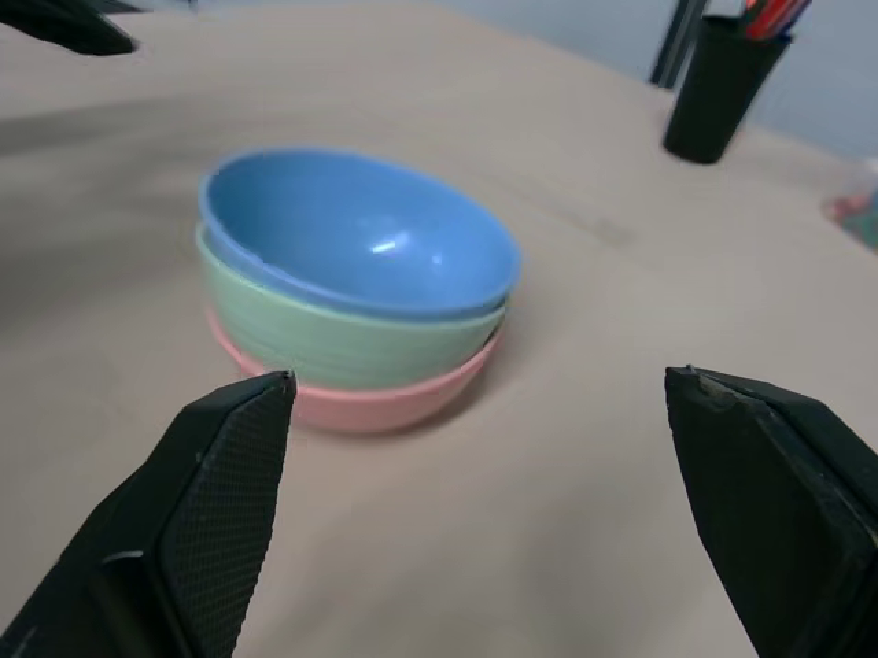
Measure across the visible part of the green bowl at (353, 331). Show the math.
Real size ≈ 10.4 cm
Edge pixels: (208, 294), (465, 361)
Apparent size = √((465 − 208)² + (361 − 294)²) = 266 px
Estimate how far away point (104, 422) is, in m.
0.236
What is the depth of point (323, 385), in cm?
20.6
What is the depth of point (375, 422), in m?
0.217
